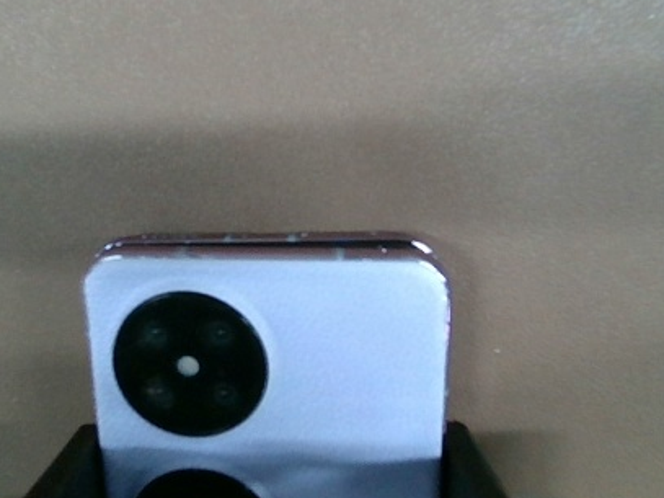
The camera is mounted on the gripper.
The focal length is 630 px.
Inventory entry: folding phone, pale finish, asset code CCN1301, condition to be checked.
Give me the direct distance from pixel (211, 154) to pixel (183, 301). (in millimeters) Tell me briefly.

About 31 mm, straight-line.

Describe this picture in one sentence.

A pale lilac or white folding phone with a round black camera module sits between two dark gripper fingers, against a plain brownish surface.

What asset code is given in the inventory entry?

The asset code is CCN1301.

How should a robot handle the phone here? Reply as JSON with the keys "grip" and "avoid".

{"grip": "hold it gently by its side edges", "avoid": "pressing on or scratching the camera lenses"}

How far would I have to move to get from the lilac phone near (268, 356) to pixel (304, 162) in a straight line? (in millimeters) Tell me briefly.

Roughly 39 mm.

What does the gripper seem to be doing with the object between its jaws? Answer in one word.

Grasping

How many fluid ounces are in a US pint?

16 fluid ounces

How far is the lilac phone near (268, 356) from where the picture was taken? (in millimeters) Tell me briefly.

Roughly 123 mm.

